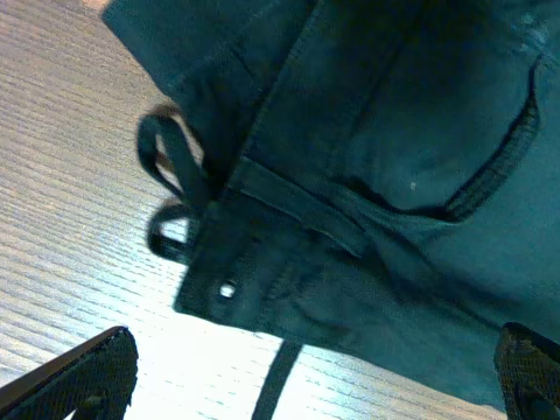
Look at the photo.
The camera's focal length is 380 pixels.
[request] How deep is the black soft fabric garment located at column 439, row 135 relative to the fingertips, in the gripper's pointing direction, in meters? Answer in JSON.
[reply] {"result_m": 0.126}
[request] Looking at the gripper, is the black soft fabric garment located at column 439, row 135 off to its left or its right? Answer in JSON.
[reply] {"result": "right"}
